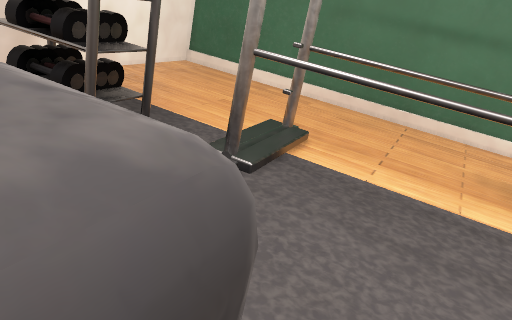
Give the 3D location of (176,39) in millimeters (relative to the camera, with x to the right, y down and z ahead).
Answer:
(-984, -1492, 5193)

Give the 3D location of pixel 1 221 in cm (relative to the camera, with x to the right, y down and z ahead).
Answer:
(-6.5, 1.6, 10.7)

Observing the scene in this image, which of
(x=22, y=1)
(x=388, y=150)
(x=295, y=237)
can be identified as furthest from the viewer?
(x=388, y=150)

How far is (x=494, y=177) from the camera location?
3.39 metres

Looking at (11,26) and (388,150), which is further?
(388,150)

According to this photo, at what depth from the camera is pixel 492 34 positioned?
3.94m

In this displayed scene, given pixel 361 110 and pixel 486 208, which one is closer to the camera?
pixel 486 208

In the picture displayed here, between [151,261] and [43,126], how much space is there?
72 mm

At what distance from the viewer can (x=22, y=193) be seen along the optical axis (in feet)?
0.39

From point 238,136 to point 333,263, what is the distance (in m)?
1.01

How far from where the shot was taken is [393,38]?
14.222 ft

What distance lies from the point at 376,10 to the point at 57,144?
4.66 meters

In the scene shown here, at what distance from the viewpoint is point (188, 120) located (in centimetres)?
319.0

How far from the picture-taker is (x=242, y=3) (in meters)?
4.99

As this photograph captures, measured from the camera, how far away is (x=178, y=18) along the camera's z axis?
5092mm

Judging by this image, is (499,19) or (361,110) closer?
(499,19)

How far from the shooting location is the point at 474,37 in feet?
13.15

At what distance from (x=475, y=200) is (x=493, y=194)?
0.942ft

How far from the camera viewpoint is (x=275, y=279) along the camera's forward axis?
1616mm

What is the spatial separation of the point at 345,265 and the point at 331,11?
346.6cm

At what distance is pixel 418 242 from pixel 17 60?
7.837 feet

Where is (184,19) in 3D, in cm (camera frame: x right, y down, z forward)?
(-88.7, -174.2, 520.1)

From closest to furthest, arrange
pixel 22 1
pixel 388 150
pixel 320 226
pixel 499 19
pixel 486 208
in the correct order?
pixel 320 226 < pixel 22 1 < pixel 486 208 < pixel 388 150 < pixel 499 19
